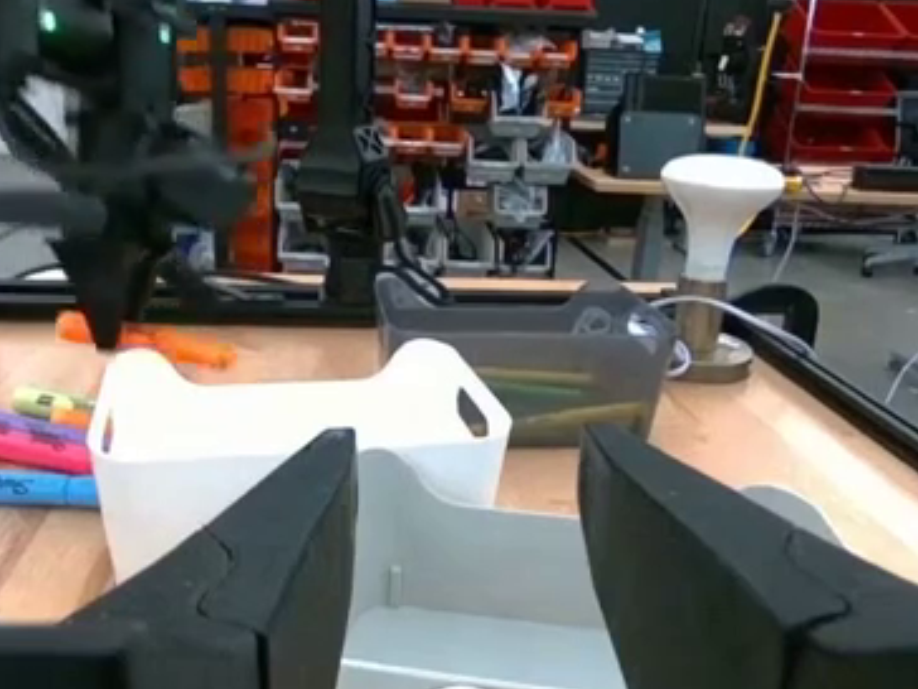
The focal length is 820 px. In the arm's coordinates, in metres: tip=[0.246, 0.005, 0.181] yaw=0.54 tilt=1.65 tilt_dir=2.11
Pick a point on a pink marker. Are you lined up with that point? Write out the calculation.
Pink marker: pixel (21, 447)
Spot straight below the gripper: below the image
Gap right in the image ≈ -0.223 m
Gap up in the image ≈ 0.342 m
Image right, in the arm's axes = (cos(yaw), sin(yaw)) = (cos(0.54), sin(0.54)) = (0.858, 0.514)
Image up, in the arm's axes = (-sin(yaw), cos(yaw)) = (-0.514, 0.858)
Move = gap right * image right + gap up * image up = -0.223 * (0.858, 0.514) + 0.342 * (-0.514, 0.858) = (-0.367, 0.179) m
New position = tip + move = (0.246, 0.005) + (-0.367, 0.179) = (-0.121, 0.184) m
Distance to move = sqrt((-0.367)^2 + 0.179^2) = 0.408 m
Lined up (within 0.02 m)? 0.408 >= 0.02, so no
